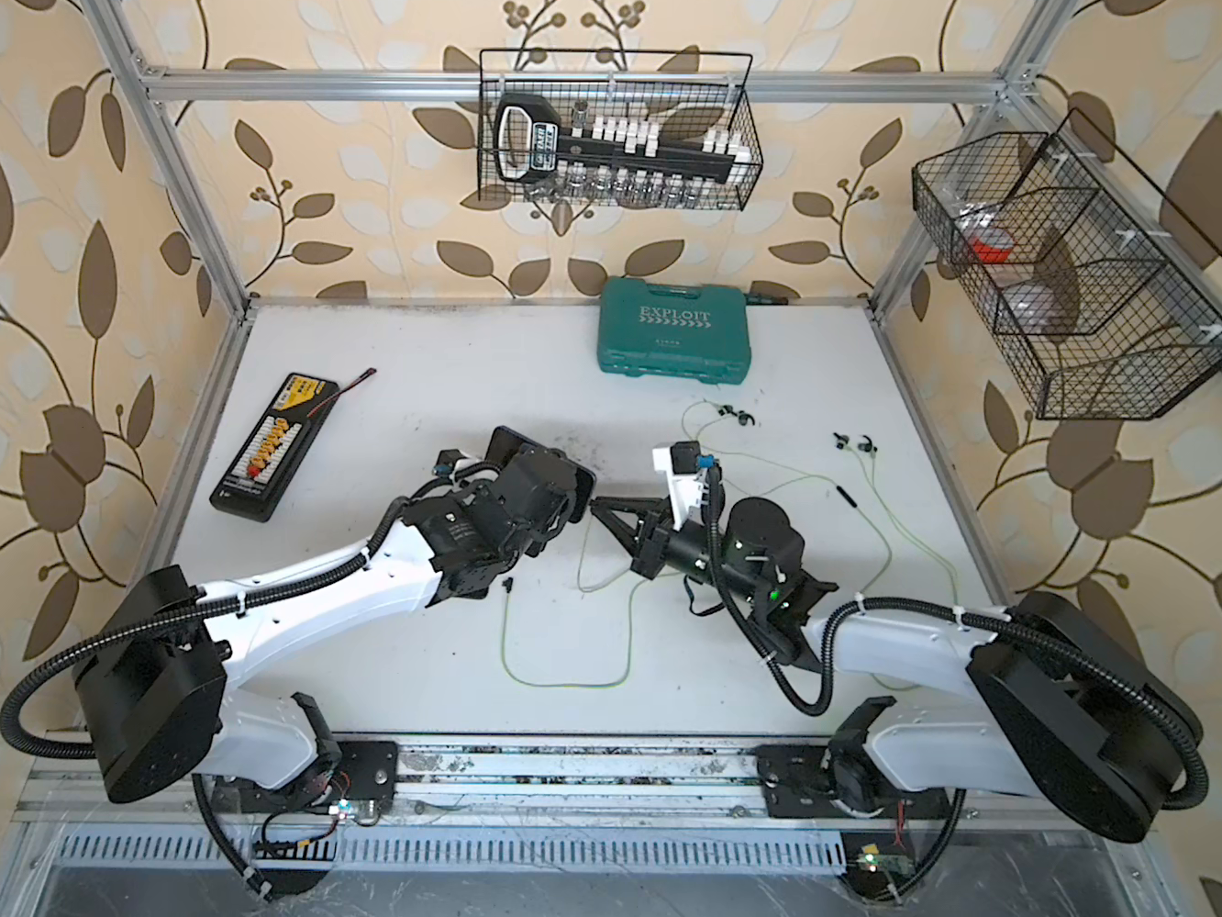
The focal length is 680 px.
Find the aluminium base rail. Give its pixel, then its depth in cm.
(795, 802), 73.7 cm
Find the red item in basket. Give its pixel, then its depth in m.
(993, 245), 0.822 m
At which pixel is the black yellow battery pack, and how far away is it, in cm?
(258, 479), 95.7 cm
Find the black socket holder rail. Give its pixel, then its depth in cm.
(599, 155), 84.8 cm
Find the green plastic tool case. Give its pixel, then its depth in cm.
(704, 334), 112.7 cm
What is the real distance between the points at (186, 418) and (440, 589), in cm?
75.8
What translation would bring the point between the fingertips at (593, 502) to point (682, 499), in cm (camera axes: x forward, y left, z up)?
-6.9, -8.9, 1.7
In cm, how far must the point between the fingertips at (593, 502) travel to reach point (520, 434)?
12.1
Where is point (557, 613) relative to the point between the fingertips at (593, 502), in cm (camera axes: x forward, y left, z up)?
7.8, 3.8, -16.0
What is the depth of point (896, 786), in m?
0.626
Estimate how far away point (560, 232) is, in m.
1.164
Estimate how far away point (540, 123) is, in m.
0.839
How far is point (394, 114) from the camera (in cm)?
99.0
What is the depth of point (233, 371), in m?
1.146
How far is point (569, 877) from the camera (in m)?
0.702
